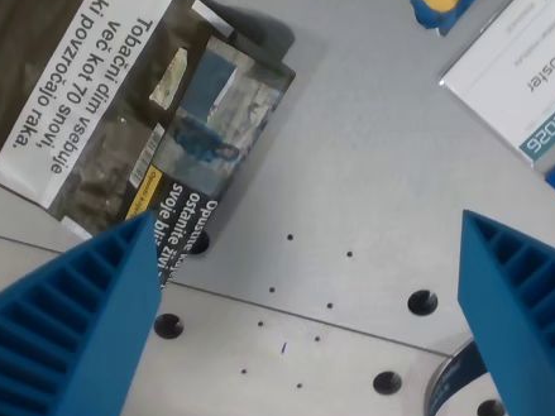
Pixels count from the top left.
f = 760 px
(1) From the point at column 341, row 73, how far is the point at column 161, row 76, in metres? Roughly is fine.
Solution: approximately 0.09 metres
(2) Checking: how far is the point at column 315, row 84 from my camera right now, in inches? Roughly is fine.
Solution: approximately 16 inches
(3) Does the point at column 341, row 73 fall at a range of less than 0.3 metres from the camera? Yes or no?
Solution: no
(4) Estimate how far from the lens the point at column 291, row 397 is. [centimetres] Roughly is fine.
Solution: approximately 48 centimetres
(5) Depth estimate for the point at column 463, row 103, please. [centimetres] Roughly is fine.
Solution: approximately 40 centimetres
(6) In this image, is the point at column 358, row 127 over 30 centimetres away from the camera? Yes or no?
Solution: yes
